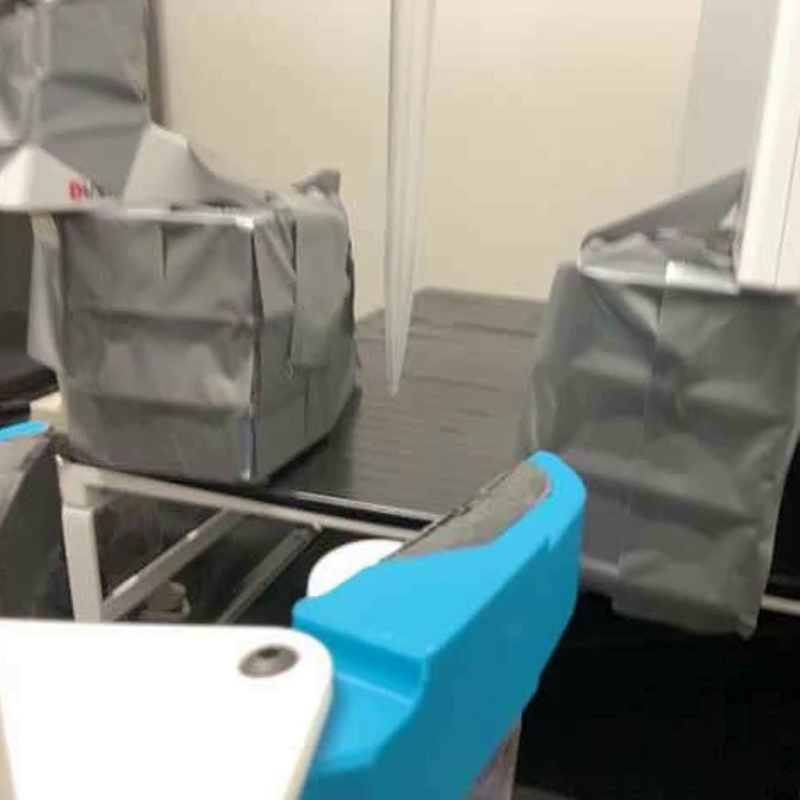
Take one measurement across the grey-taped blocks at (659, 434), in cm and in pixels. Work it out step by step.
True size ~ 16.3 cm
Opposite edges: (615, 609), (724, 179)
Size in the image = sqrt((724 - 615)**2 + (609 - 179)**2) = 444 px
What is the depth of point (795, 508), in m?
0.313
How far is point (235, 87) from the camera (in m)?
0.982
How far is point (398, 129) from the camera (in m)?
0.242
